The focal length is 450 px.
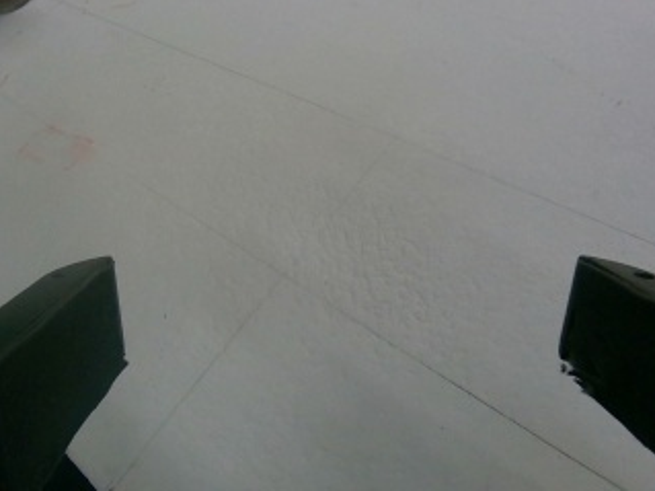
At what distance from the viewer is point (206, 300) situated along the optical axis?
7.69 inches

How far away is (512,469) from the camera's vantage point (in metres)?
0.153

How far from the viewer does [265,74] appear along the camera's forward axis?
26.6cm

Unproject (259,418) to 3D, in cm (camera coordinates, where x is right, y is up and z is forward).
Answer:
(-2.6, -6.6, 16.9)

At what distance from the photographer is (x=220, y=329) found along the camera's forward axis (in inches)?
7.41

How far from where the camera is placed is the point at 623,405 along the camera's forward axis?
8.3cm

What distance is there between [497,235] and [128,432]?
172mm

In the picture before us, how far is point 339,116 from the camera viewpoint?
0.792ft

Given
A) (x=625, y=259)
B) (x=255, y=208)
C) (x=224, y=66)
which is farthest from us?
(x=224, y=66)

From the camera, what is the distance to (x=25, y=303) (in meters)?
0.067

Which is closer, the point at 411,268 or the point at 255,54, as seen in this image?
the point at 411,268

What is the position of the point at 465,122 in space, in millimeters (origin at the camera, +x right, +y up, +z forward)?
(69, 62, 230)

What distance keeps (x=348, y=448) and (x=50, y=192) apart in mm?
207

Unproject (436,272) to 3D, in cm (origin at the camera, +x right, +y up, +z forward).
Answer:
(4.5, -1.1, 19.1)

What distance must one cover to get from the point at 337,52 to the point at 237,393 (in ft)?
0.663

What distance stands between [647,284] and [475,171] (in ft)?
0.464

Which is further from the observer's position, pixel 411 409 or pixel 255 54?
pixel 255 54

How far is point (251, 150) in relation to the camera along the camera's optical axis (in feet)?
0.776

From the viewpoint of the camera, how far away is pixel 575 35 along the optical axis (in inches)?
9.93

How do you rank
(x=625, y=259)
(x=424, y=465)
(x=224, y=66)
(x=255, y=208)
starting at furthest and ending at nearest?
(x=224, y=66)
(x=255, y=208)
(x=625, y=259)
(x=424, y=465)

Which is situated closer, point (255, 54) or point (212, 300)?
point (212, 300)

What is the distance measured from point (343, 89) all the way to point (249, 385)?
0.547 ft
